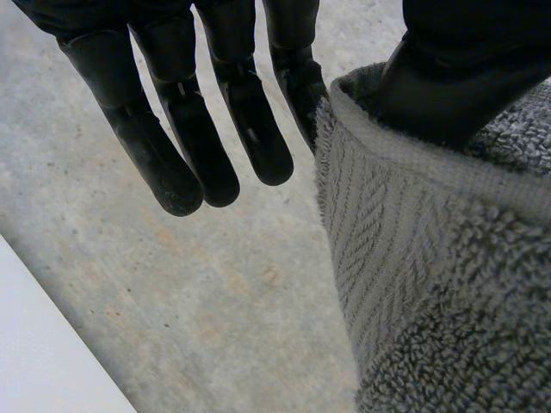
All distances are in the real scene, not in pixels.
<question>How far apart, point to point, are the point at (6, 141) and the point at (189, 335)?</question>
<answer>Looks like 52.3cm.</answer>
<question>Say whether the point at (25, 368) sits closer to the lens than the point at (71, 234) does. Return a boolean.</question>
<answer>True</answer>
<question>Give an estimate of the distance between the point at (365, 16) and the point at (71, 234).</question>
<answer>About 74.0cm, straight-line.</answer>
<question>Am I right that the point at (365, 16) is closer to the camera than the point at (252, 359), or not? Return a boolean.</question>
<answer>False</answer>
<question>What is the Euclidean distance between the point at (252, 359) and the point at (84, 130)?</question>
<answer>About 54.3cm apart.</answer>
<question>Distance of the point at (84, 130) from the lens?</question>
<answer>About 66.3cm.</answer>
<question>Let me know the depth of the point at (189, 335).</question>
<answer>Somewhere near 59.1cm.</answer>
